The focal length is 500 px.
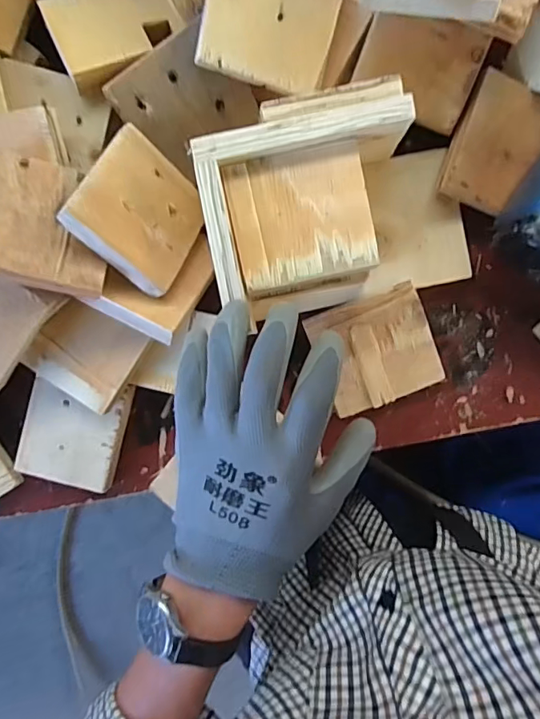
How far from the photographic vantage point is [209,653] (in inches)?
11.88

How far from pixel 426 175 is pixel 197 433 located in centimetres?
26.8

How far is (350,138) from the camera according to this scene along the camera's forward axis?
322mm

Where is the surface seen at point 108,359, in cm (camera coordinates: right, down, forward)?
(-12.4, 0.0, 38.1)

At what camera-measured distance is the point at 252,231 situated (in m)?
0.329

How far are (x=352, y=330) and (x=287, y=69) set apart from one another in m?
0.194

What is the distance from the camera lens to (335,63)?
0.362 metres

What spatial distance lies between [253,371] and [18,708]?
3.973 ft

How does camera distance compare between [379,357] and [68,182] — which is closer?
[68,182]

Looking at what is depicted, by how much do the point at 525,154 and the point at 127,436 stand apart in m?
0.384

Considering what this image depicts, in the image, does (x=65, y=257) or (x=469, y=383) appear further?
(x=469, y=383)

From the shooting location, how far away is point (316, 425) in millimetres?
296

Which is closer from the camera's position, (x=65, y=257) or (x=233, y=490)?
(x=233, y=490)

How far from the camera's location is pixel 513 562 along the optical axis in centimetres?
42.0

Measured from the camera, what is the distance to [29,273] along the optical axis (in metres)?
0.318

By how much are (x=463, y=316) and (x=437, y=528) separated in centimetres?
18.7

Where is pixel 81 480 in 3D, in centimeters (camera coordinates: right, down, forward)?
(-15.2, 9.8, 40.1)

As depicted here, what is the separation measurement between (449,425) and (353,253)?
17.8cm

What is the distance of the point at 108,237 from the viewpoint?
0.320 m

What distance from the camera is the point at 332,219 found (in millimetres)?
328

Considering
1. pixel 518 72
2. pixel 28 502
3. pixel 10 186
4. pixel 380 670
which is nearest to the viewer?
pixel 380 670

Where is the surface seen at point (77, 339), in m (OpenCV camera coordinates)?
(-0.148, -0.016, 0.381)

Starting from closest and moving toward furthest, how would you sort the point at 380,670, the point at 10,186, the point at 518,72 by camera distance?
1. the point at 380,670
2. the point at 10,186
3. the point at 518,72
